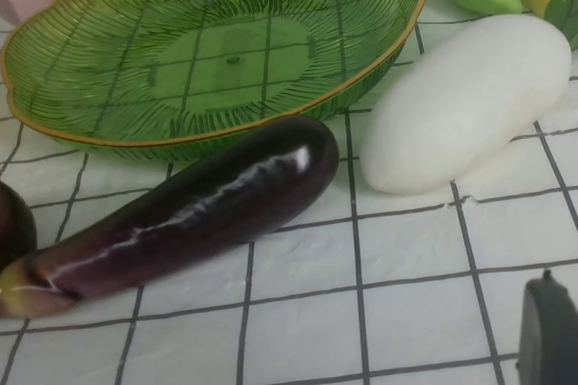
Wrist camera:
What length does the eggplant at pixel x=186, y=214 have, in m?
0.151 metres
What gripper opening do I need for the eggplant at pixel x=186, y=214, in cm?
3.5 centimetres
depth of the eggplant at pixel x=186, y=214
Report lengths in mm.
278 millimetres
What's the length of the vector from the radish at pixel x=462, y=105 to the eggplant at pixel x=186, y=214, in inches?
5.1 inches
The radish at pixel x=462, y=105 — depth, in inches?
11.6 inches
